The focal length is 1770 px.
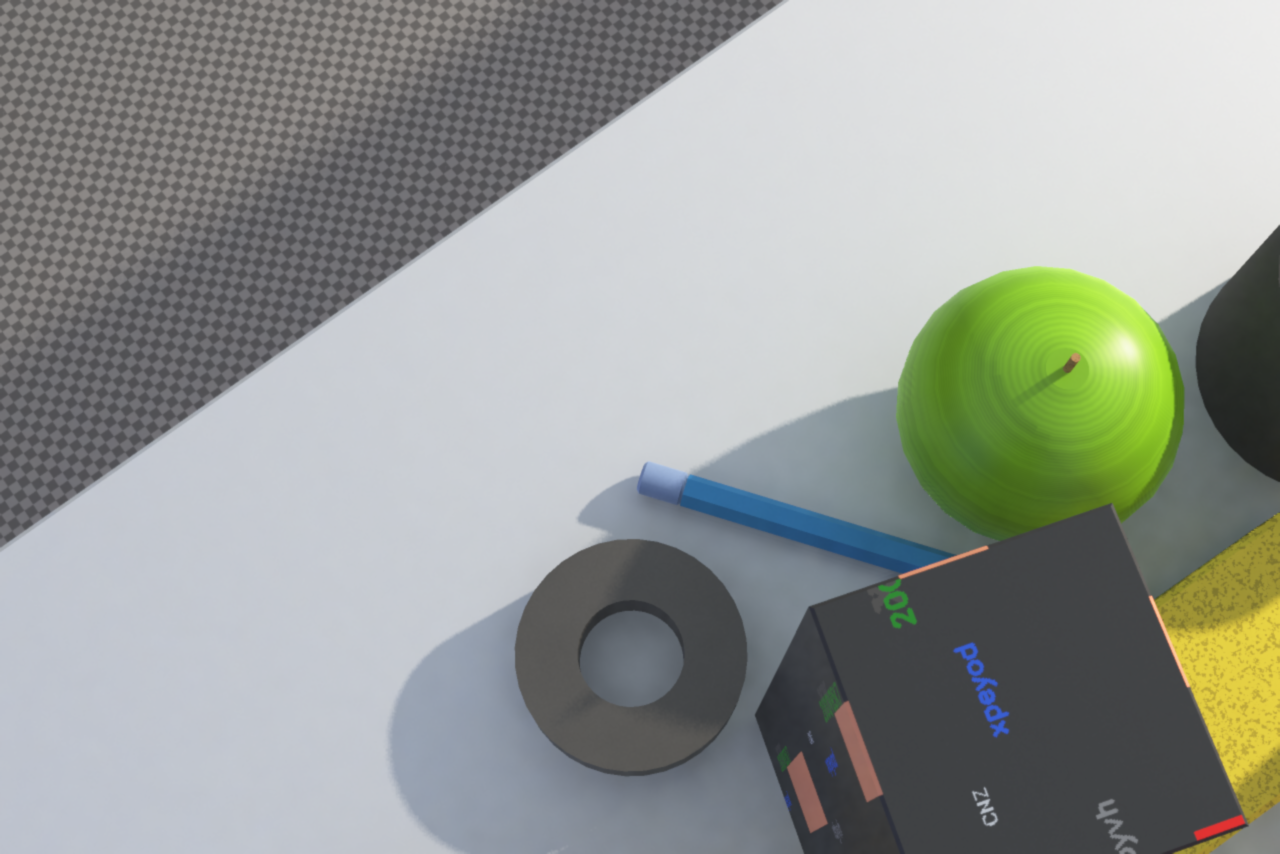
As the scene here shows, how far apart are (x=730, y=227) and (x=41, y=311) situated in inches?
41.17

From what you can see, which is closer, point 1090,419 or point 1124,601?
point 1124,601

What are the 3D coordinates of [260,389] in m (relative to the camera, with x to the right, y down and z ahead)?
(-0.122, -0.012, 0.571)

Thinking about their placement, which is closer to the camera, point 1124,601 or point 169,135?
point 1124,601

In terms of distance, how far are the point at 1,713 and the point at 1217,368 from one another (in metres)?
0.390

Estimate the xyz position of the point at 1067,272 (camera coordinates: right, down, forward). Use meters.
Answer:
(0.124, -0.045, 0.514)

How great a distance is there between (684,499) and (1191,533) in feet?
0.524

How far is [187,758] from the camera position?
0.540 meters

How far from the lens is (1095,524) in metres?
0.356

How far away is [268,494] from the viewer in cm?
56.2

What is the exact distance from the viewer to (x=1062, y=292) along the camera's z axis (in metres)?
0.503

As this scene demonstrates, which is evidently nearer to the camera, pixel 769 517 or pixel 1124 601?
pixel 1124 601

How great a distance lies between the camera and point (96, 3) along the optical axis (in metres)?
1.561

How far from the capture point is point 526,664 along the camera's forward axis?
52.8cm

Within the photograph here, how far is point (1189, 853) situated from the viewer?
0.490 metres

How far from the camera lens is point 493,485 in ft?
1.844

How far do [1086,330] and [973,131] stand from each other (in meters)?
0.123
